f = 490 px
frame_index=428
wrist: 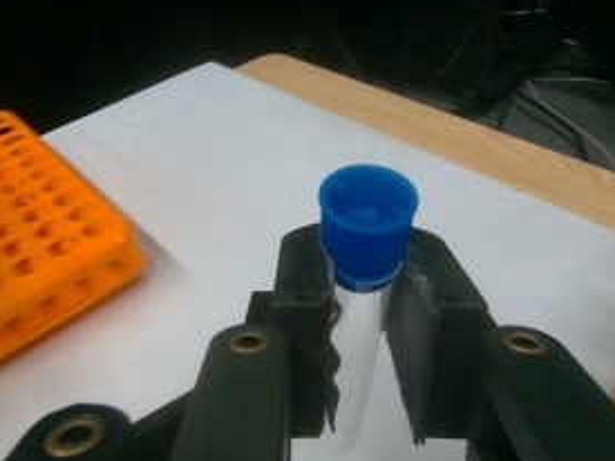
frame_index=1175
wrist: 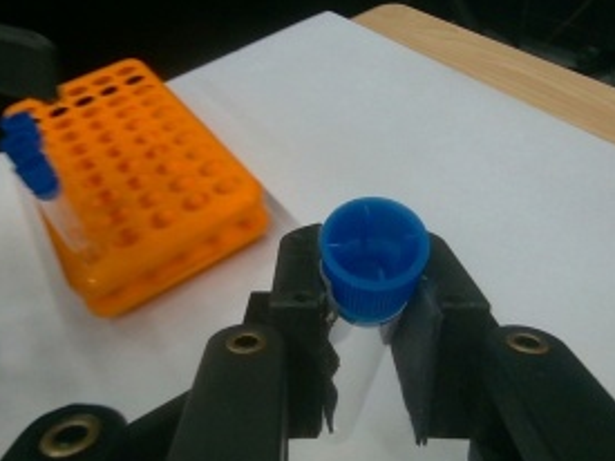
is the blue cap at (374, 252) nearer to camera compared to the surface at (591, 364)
yes

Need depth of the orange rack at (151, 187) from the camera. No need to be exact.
314 millimetres, roughly.

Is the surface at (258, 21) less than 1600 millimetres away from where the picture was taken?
yes

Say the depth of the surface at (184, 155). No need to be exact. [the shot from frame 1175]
The surface at (184, 155) sits about 333 millimetres away.

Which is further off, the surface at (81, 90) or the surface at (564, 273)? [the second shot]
That would be the surface at (81, 90).

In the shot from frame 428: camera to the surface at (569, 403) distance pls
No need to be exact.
About 55 millimetres from the camera.

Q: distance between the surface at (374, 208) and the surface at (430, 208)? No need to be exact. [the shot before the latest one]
Straight line: 298 millimetres.

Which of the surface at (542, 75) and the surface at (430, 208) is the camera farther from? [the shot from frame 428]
I'd go with the surface at (542, 75).

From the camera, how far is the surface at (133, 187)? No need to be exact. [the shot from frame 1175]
It's 326 millimetres away.

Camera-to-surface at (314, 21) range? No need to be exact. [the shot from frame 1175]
Looks like 560 millimetres.

